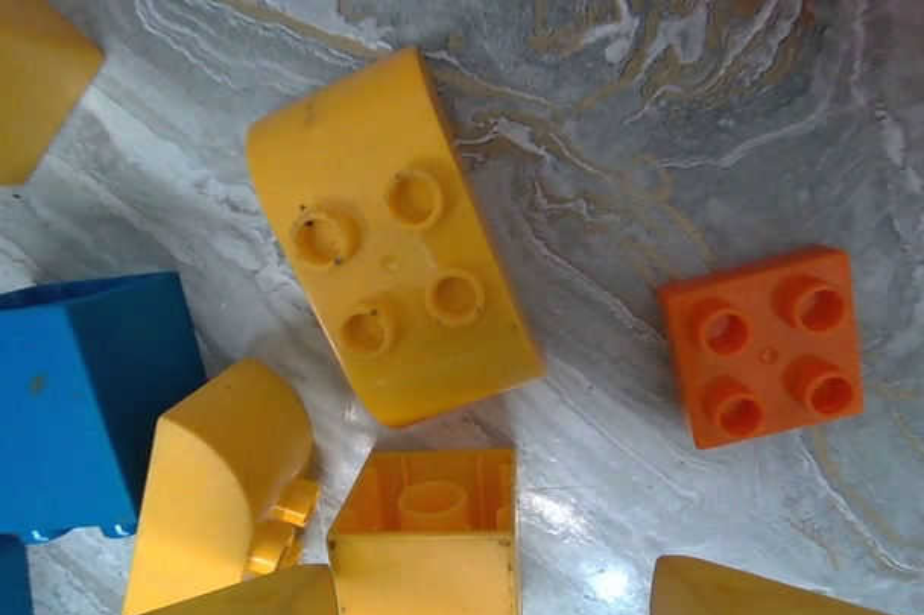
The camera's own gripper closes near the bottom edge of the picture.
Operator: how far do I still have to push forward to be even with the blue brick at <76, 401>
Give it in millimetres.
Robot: 13 mm
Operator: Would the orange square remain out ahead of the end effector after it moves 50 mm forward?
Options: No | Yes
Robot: No
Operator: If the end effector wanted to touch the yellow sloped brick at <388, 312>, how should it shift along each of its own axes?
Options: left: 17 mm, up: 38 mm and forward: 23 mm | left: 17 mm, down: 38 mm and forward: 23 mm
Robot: left: 17 mm, up: 38 mm and forward: 23 mm
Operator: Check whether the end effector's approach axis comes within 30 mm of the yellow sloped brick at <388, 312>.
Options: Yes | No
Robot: No
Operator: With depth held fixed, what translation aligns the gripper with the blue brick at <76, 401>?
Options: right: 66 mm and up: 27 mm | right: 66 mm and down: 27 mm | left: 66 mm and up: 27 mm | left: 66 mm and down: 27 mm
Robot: left: 66 mm and up: 27 mm
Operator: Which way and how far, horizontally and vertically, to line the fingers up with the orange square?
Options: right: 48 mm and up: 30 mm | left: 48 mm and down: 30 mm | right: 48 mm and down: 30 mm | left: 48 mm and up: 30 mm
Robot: right: 48 mm and up: 30 mm
